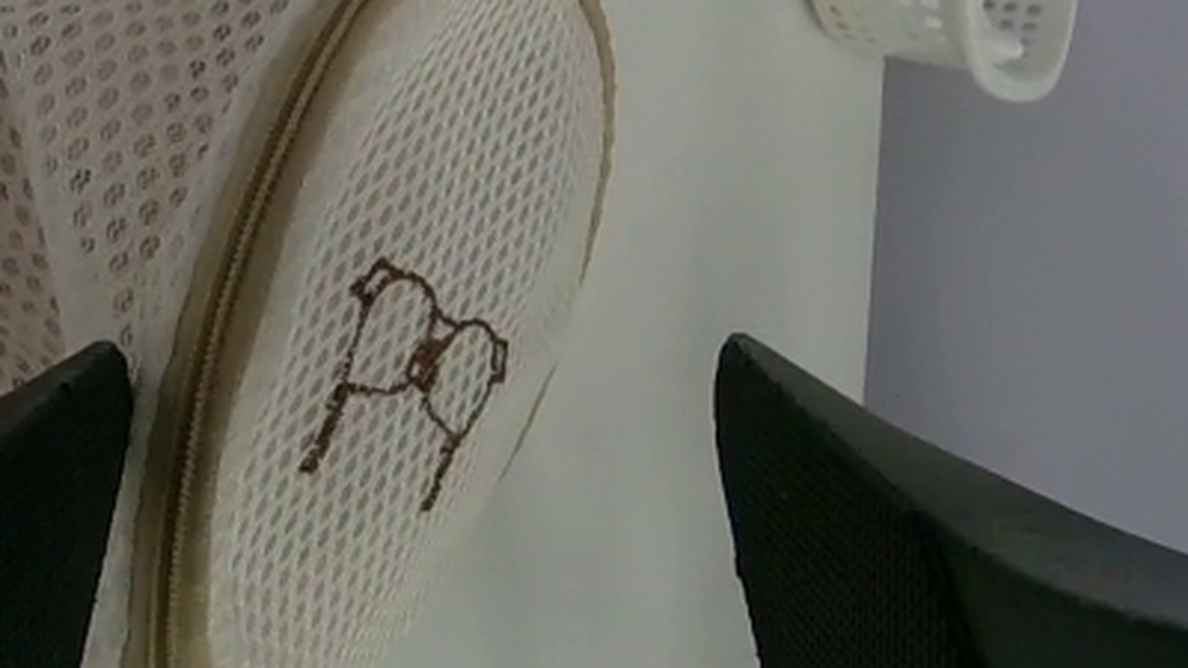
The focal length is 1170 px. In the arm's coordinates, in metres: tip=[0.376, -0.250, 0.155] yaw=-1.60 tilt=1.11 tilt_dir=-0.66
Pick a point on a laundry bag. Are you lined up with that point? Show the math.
Laundry bag: at (292, 161)
Spot straight below the gripper: (280, 344)
Offset right in the image: about -0.005 m
Offset up in the image: about 0.027 m
Image right, in the arm's axes = (cos(yaw), sin(yaw)) = (cos(-1.60), sin(-1.60)) = (-0.029, -1.000)
Image up, in the arm's axes = (-sin(yaw), cos(yaw)) = (1.000, -0.029)
Move = offset right * image right + offset up * image up = -0.005 * (-0.029, -1.000) + 0.027 * (1.000, -0.029) = (0.027, 0.004) m
Target = tip + move = (0.376, -0.250) + (0.027, 0.004) = (0.403, -0.246) m
Length of the move = sqrt(0.027^2 + 0.004^2) = 0.027 m
Lined up (within 0.02 m)? 0.027 >= 0.02, so no
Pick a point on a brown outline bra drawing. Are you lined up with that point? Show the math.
Brown outline bra drawing: at (417, 378)
Spot straight below the gripper: (280, 344)
Offset right in the image: about 0.049 m
Offset up in the image: about -0.015 m
Image right, in the arm's axes = (cos(yaw), sin(yaw)) = (cos(-1.60), sin(-1.60)) = (-0.029, -1.000)
Image up, in the arm's axes = (-sin(yaw), cos(yaw)) = (1.000, -0.029)
Move = offset right * image right + offset up * image up = 0.049 * (-0.029, -1.000) + (-0.015) * (1.000, -0.029) = (-0.016, -0.049) m
Target = tip + move = (0.376, -0.250) + (-0.016, -0.049) = (0.360, -0.299) m
Length of the move = sqrt((-0.016)^2 + (-0.049)^2) = 0.052 m
Lined up (within 0.02 m)? 0.052 >= 0.02, so no
